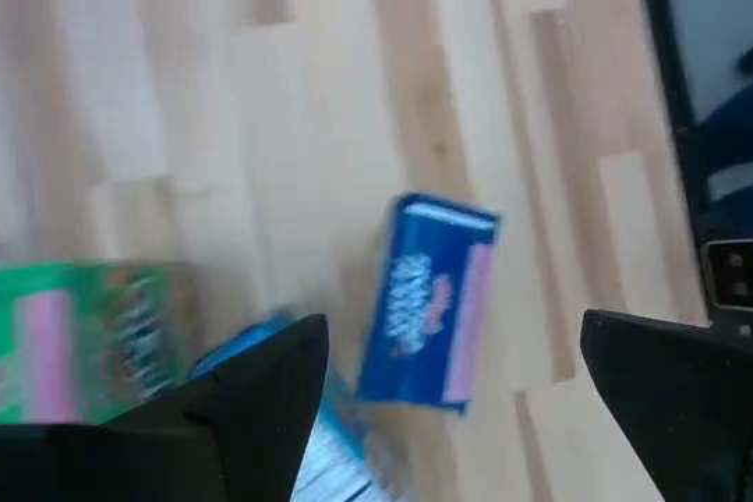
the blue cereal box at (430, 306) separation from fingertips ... 0.047 m
